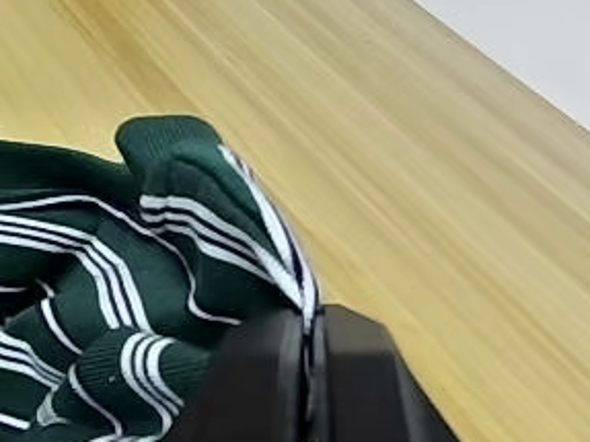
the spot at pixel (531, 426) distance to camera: 28.9 cm.
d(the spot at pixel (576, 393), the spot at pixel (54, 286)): 27.5 cm.
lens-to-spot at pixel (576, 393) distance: 32.1 cm.
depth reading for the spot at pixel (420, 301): 33.3 cm.
